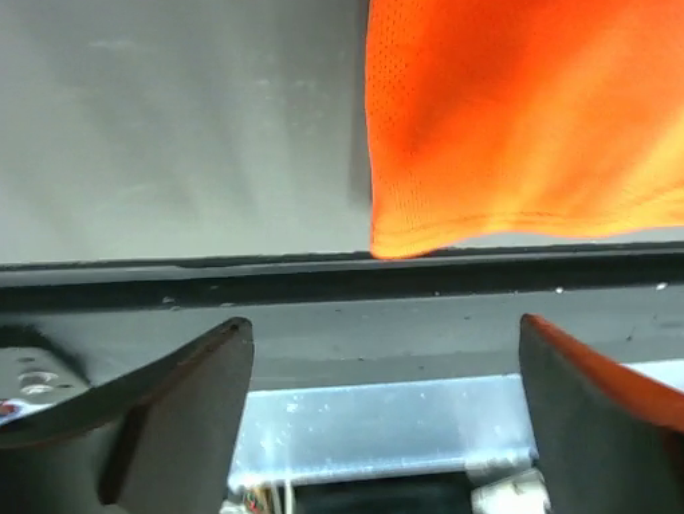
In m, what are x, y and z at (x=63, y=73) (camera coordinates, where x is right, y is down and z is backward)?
(-0.061, -0.040, -0.118)

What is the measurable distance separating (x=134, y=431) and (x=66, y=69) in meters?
0.081

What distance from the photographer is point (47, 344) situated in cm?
24.5

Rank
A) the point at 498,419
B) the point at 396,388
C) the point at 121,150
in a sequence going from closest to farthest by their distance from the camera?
the point at 121,150, the point at 396,388, the point at 498,419

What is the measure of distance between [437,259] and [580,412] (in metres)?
0.121

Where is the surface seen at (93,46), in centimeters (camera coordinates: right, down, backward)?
(-5.2, -4.4, -11.2)

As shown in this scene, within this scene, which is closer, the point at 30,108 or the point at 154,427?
the point at 154,427

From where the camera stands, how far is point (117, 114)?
130mm

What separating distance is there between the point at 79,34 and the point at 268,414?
31.0cm

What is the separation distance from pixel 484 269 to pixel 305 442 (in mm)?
314

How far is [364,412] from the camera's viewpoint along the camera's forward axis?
400 mm

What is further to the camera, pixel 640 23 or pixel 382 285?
pixel 382 285

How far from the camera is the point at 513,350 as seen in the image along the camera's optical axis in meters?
0.295

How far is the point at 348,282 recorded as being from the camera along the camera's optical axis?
0.728ft

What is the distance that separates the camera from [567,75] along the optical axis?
0.361 feet

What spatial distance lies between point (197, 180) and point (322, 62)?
0.055 m

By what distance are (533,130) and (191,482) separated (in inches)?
4.24

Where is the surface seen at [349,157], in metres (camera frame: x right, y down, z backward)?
(0.002, -0.028, -0.149)

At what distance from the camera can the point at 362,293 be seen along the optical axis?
22.9 cm

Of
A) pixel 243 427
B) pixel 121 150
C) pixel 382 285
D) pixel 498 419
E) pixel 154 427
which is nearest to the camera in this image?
pixel 154 427

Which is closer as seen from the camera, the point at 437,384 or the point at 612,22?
the point at 612,22

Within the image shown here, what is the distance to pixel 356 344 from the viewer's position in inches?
10.64

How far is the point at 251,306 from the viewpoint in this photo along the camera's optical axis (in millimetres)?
227
